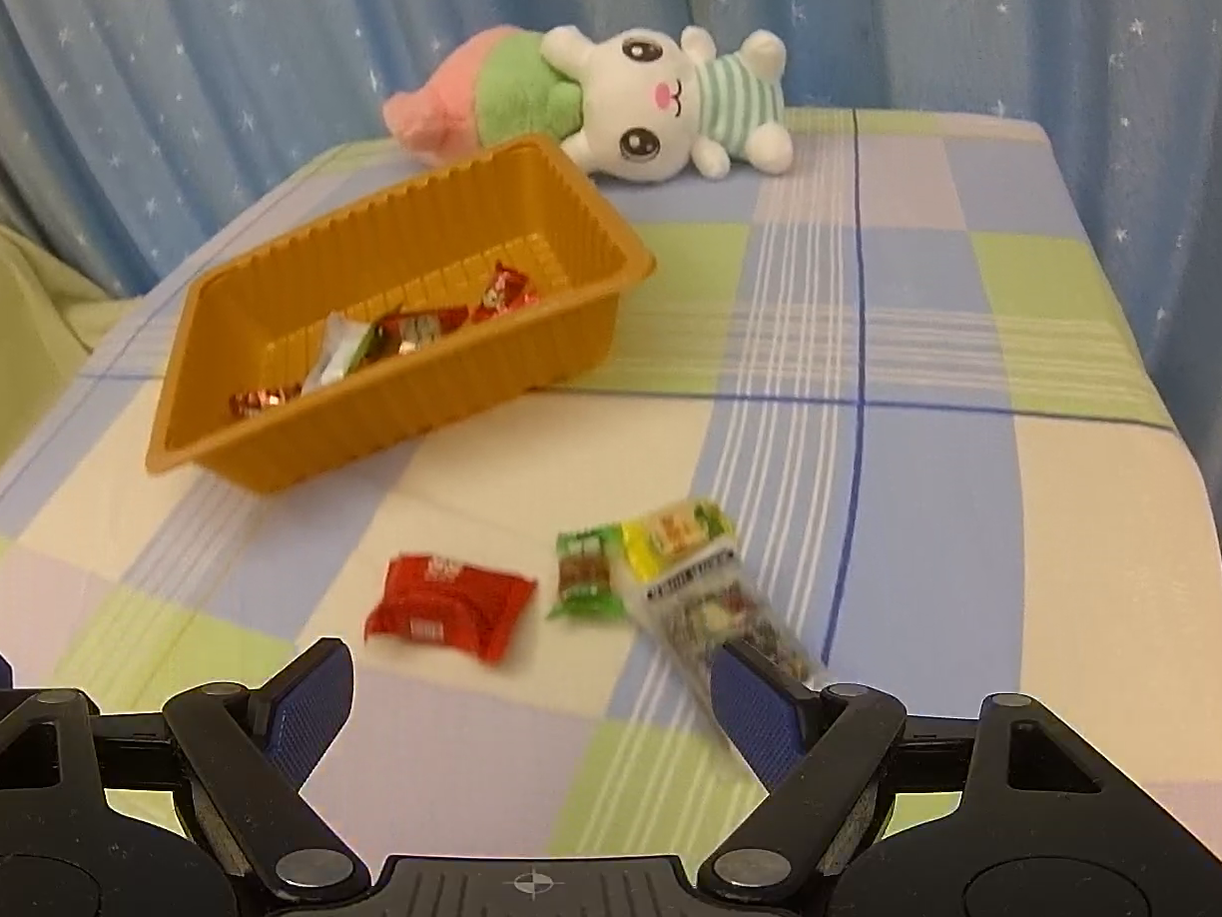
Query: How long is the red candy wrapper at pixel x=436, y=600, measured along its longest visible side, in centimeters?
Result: Approx. 5.5 centimeters.
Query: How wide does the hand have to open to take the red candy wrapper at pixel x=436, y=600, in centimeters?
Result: Approx. 3.4 centimeters.
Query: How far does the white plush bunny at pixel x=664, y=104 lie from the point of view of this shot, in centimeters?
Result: Approx. 49.2 centimeters.
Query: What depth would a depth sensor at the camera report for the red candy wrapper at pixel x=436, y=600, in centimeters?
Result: Approx. 28.8 centimeters.
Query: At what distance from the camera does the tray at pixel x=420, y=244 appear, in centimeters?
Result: Approx. 49.8 centimeters.
